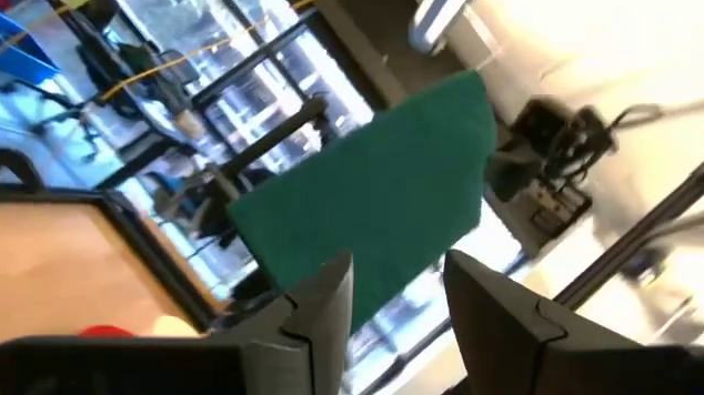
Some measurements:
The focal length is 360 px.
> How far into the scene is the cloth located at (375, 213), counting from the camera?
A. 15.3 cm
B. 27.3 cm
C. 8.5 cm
B
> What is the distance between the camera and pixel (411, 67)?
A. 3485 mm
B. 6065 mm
A
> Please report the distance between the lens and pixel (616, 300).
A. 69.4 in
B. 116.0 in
B
